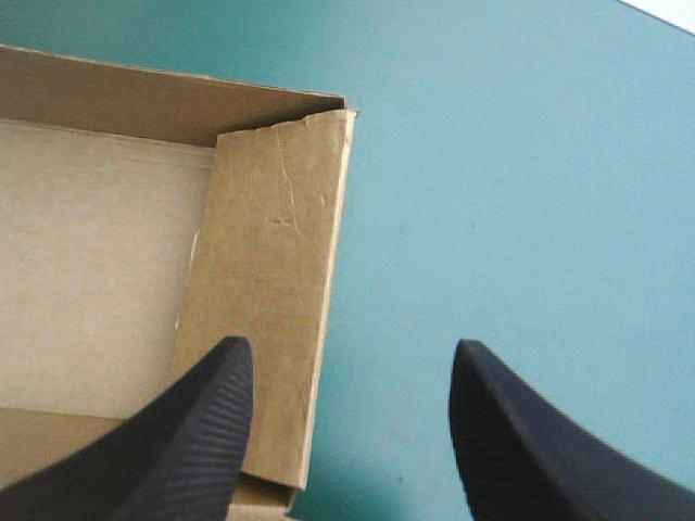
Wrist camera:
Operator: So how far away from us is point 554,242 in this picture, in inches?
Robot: It's 15 in away.
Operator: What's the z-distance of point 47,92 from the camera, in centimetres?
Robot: 29 cm.
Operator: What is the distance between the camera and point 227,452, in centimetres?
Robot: 10 cm, roughly.
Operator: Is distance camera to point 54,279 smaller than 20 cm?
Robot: No
